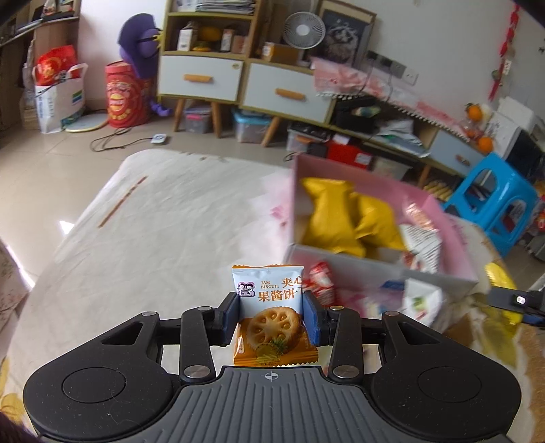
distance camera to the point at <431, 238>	27.3 cm
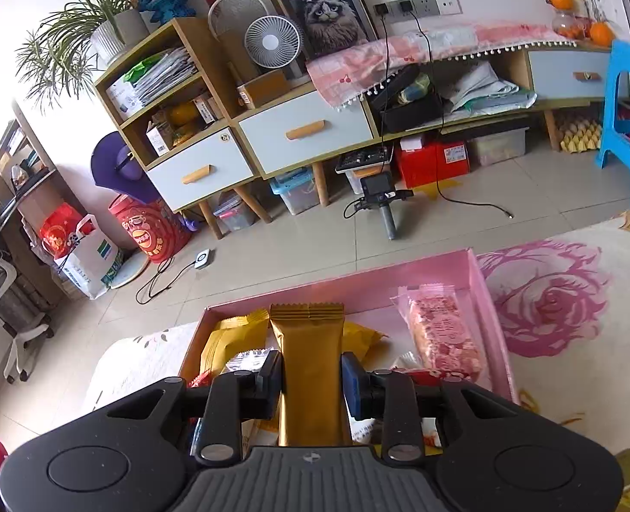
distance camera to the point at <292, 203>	113.8 cm
